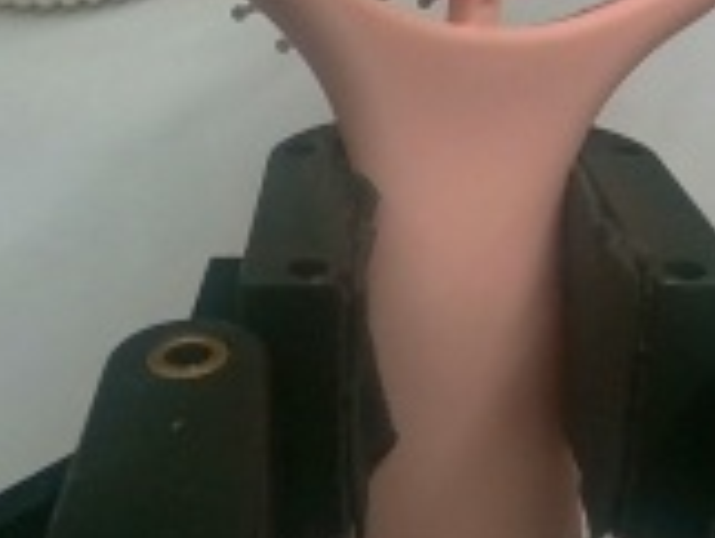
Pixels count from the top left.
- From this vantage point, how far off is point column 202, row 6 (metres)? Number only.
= 0.273
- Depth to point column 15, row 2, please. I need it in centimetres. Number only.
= 27.5
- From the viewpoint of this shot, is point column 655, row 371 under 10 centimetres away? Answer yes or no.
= yes
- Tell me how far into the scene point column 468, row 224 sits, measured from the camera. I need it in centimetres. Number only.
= 8.1
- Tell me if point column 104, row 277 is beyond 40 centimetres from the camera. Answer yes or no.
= no
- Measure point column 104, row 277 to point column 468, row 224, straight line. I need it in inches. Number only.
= 5.7
